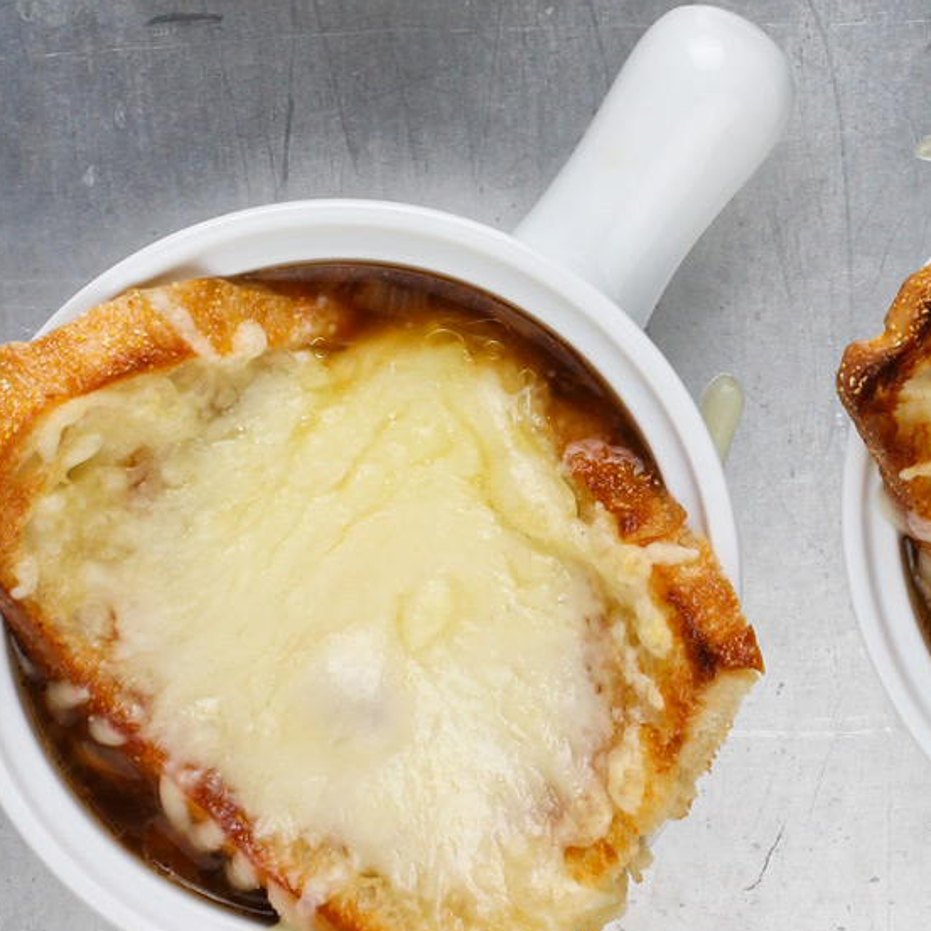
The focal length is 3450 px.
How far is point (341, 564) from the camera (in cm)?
49.8
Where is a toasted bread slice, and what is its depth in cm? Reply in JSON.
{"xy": [361, 613], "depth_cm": 49.7}
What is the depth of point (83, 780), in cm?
51.5
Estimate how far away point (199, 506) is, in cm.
50.1
